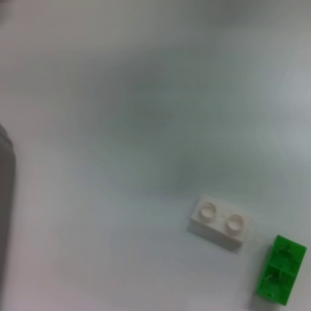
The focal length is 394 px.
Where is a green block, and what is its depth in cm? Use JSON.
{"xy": [280, 270], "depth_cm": 20.3}
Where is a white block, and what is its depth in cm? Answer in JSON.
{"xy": [222, 222], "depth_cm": 21.5}
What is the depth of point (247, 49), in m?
0.260
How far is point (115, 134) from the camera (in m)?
0.245
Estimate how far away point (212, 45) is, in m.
0.263
